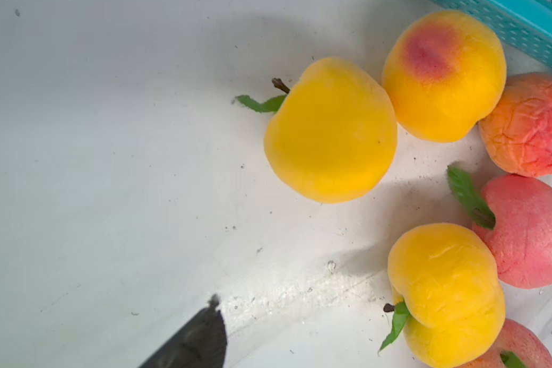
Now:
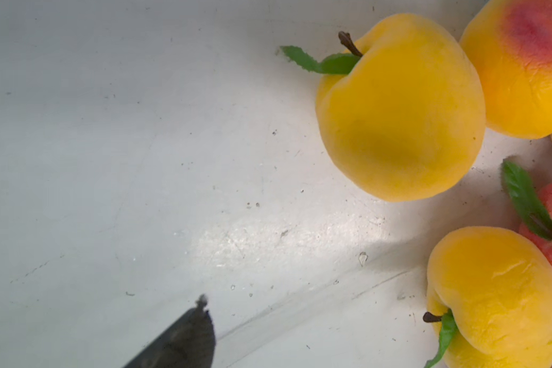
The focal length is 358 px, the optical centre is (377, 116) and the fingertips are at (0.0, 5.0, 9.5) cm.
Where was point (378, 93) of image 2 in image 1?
[295, 117]
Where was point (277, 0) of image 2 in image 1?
[232, 62]
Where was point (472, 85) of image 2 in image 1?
[373, 103]
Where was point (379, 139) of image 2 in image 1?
[300, 150]
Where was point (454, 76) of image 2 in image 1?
[353, 98]
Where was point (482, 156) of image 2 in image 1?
[428, 166]
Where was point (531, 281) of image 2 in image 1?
[462, 259]
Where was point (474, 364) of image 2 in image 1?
[424, 339]
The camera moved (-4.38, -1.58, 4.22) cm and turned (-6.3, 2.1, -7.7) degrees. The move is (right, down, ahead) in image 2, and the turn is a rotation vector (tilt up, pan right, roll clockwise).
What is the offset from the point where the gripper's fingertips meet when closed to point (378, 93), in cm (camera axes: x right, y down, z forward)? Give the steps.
Same point in image 1: (295, 117)
Lens distortion: small
Without the rotation = (295, 117) rotated by (6.3, -2.1, 7.7) degrees = (284, 65)
Parallax in x = 284 − 378 = -94 px
Pixels from centre = 284 − 377 = -93 px
Depth = (focal length × move right − pixels from centre × move ahead) ÷ parallax = (358 × (-4.38) − (-93) × 4.22) ÷ (-94) = (-1568.04 − (-392.46)) ÷ (-94) = -1175.58 ÷ (-94) = 12.5 cm
Right of the camera = (x − centre x) × depth ÷ focal length = (378 − 377) × 12.5 ÷ 358 = 0.0 cm
Down from the camera = (y − centre y) × depth ÷ focal length = (93 − 116) × 12.5 ÷ 358 = -0.8 cm
Offset = (right, down, depth) − fingertips = (0.0, -0.8, 12.5) − (0.0, 5.0, 9.5) = (0.0, -5.8, 3.0) cm
Would closing now pinch that exact spot? no
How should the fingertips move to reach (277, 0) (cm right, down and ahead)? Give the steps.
Same point in image 1: (232, 62)
Lens distortion: small
Without the rotation = (232, 62) rotated by (6.3, -2.1, 7.7) degrees = (224, -1)
Parallax in x = 224 − 277 = -53 px
Pixels from centre = 224 − 377 = -153 px
Depth = (focal length × move right − pixels from centre × move ahead) ÷ parallax = (358 × (-4.38) − (-153) × 4.22) ÷ (-53) = (-1568.04 − (-645.66)) ÷ (-53) = -922.38 ÷ (-53) = 17.4 cm
Right of the camera ≈ -4.9 cm
Down from the camera ≈ -5.3 cm
Offset = (right, down, depth) − fingertips = (-4.9, -5.3, 17.4) − (0.0, 5.0, 9.5) = (-4.9, -10.3, 7.9) cm
Would closing now pinch that exact spot? no
